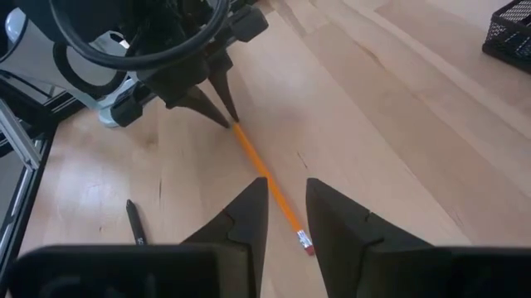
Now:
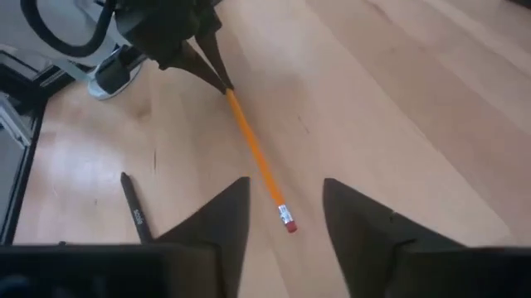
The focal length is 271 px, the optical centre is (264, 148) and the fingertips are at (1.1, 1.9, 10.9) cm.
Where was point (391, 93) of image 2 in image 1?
[384, 135]
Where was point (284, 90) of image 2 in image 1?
[286, 126]
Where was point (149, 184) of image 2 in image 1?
[154, 211]
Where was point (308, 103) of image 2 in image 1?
[308, 140]
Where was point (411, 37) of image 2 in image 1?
[402, 83]
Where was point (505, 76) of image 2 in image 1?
[487, 123]
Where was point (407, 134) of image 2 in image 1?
[399, 173]
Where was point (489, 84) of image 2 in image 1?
[472, 129]
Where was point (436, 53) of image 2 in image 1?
[425, 99]
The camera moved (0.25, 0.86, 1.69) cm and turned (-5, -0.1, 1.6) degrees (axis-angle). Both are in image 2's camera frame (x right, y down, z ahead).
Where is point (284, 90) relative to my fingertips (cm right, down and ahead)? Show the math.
In image 1: (286, 126)
Lens distortion: small
Corrected for the turn = (286, 126) rotated by (5, 0.1, -1.6) degrees = (286, 101)
Shift in y = 101 - 90 = 11 px
Pixels from centre = 101 - 148 = -47 px
Depth = (focal length · move down - pixels from centre · move ahead) / shift = (271 · 0.86 - (-47) · 1.69) / 11 = (233.06 - (-79.43)) / 11 = 312.49 / 11 = 28.4 cm
Right of the camera = (x - centre x) · depth / focal length = (284 - 264) · 28.4 / 271 = 2.1 cm
Down from the camera = (y - centre y) · depth / focal length = (90 - 148) · 28.4 / 271 = -6.1 cm
Offset = (right, down, depth) - fingertips = (2.1, -6.1, 28.4) - (1.1, 1.9, 10.9) = (1.0, -8.0, 17.5) cm
Is that point where the fingertips would close? no
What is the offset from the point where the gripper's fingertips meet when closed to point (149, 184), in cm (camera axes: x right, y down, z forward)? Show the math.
In image 1: (154, 211)
Lens distortion: small
Corrected for the turn = (154, 211) rotated by (5, 0.1, -1.6) degrees = (158, 189)
Shift in x = 158 - 149 = 9 px, too small to triangulate
Estimated depth ≈ 29.3 cm
Right of the camera = (x - centre x) · depth / focal length = (149 - 264) · 29.3 / 271 = -12.4 cm
Down from the camera = (y - centre y) · depth / focal length = (184 - 148) · 29.3 / 271 = 3.9 cm
Offset = (right, down, depth) - fingertips = (-12.4, 3.9, 29.3) - (1.1, 1.9, 10.9) = (-13.5, 2.0, 18.4) cm
Is that point where the fingertips would close? no
